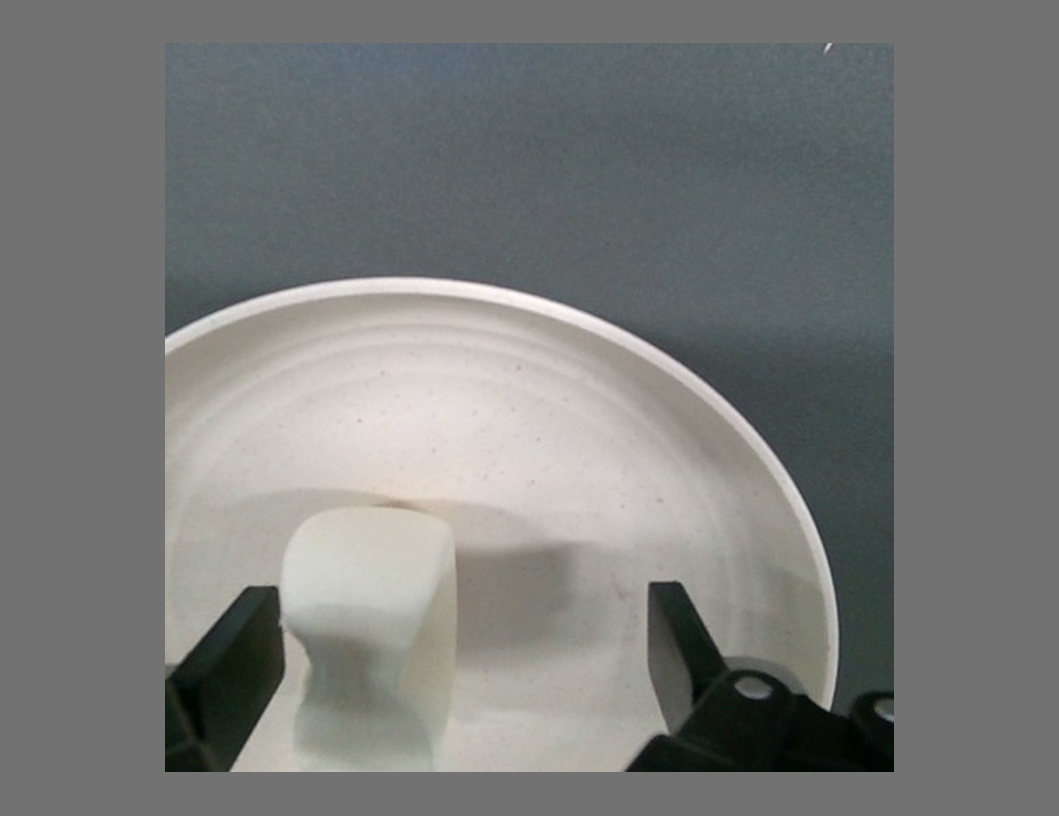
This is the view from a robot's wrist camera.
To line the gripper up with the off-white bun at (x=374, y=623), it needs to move 0.7 inches to the left.
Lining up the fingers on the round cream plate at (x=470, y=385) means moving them 0.0 inches to the right and 2.3 inches up.
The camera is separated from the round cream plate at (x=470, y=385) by 6.4 inches.
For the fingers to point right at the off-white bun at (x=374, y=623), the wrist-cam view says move up.
